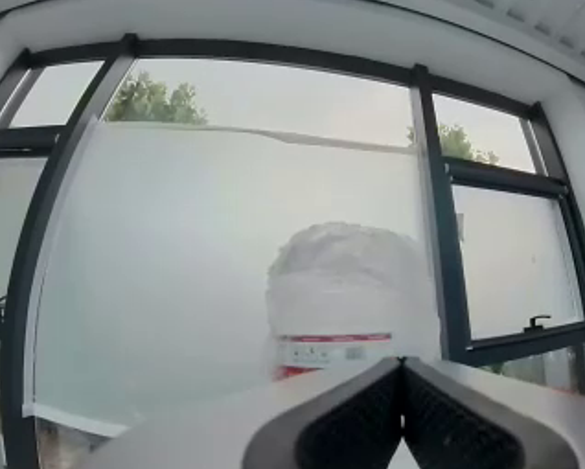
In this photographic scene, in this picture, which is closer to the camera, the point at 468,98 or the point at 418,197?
the point at 418,197

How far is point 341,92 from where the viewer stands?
1340 millimetres

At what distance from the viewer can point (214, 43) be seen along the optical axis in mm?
1405

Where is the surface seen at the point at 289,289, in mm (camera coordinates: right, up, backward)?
(-5, -75, -387)

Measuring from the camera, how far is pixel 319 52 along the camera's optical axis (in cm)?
137.6

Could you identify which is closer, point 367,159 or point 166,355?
point 166,355

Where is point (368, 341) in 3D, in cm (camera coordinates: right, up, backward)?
(9.3, -14.1, -34.0)

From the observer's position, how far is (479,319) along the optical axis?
89.0 cm

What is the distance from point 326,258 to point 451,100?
5.094ft

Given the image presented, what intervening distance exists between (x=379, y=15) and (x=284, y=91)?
1.997ft

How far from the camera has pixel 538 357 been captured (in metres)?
0.883

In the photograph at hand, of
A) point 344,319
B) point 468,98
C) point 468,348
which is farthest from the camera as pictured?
point 468,98

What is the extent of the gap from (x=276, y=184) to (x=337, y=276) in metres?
0.835

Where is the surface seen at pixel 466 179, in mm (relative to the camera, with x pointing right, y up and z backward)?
(771, 258, -1069)

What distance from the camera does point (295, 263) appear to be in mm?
391

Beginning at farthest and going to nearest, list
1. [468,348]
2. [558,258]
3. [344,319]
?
[558,258], [468,348], [344,319]

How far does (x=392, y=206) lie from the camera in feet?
3.594

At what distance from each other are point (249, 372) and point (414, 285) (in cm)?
75.3

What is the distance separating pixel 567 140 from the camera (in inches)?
40.64

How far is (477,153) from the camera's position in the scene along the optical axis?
1215 mm

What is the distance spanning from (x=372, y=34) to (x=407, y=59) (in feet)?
0.833

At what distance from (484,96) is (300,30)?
1162 mm

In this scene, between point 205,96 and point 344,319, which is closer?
point 344,319
